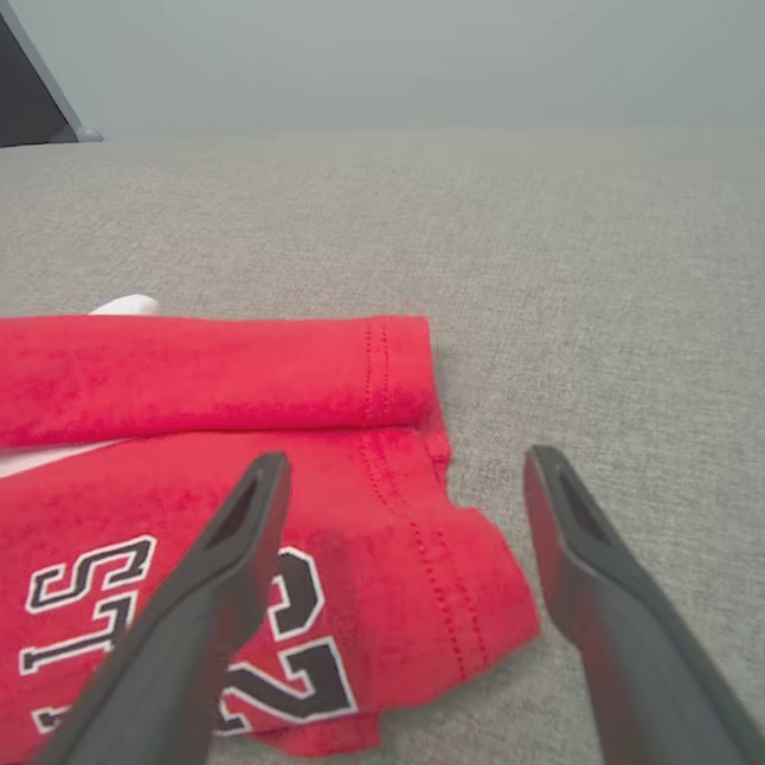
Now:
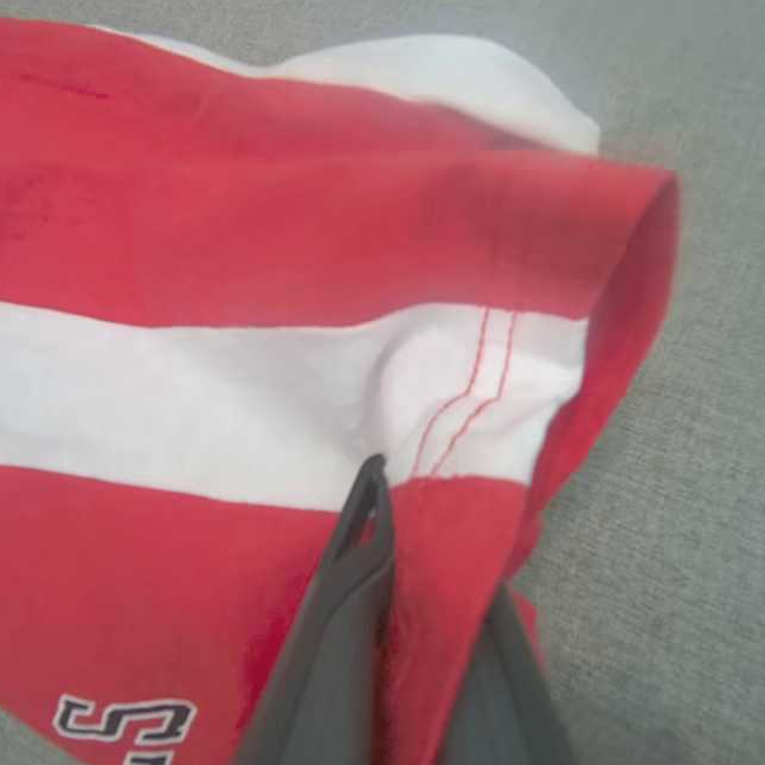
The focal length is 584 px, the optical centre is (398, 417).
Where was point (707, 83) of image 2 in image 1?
[529, 437]
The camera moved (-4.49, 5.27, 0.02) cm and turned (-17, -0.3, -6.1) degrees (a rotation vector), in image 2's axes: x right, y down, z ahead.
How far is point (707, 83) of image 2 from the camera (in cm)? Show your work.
Same point in image 1: (529, 437)
Lens distortion: small
With the camera's turn undone = (529, 437) rotated by (17, 0.3, 6.1) degrees = (543, 275)
Shift in y = 275 - 83 = 192 px
Pixels from centre = 275 - 417 = -142 px
Depth = (focal length × move down - pixels from centre × move ahead) / shift = (584 × 5.27 - (-142) × 0.02) / 192 = (3077.68 - (-2.84)) / 192 = 3080.52 / 192 = 16.0 cm
